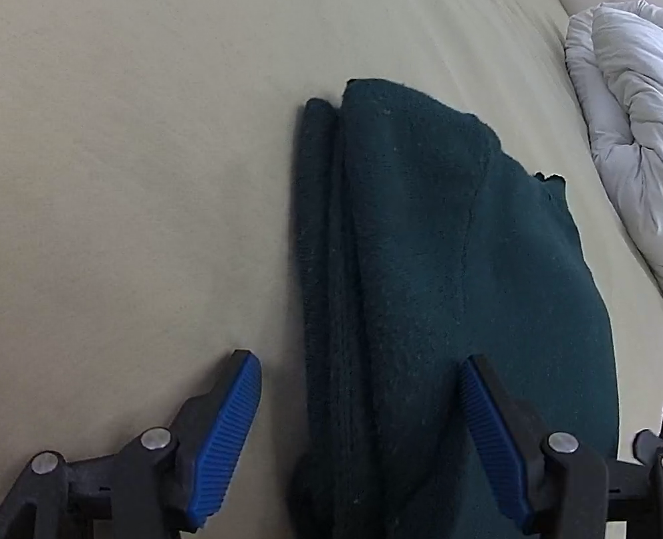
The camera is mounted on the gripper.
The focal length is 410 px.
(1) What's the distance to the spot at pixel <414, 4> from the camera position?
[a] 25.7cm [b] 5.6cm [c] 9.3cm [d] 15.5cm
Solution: a
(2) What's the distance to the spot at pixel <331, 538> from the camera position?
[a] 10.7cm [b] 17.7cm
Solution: a
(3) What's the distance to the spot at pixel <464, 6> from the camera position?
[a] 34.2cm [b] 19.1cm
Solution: a
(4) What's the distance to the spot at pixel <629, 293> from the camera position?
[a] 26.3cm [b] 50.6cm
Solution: b
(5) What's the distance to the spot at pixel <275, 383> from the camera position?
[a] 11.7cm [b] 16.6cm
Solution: a
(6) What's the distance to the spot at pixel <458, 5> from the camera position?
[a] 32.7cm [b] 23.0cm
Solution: a
